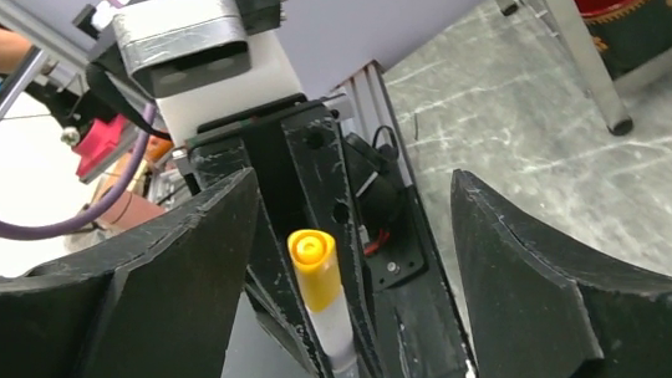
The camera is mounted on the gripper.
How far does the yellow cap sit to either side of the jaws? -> 10 millimetres to the left
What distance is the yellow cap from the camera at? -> 127 millimetres
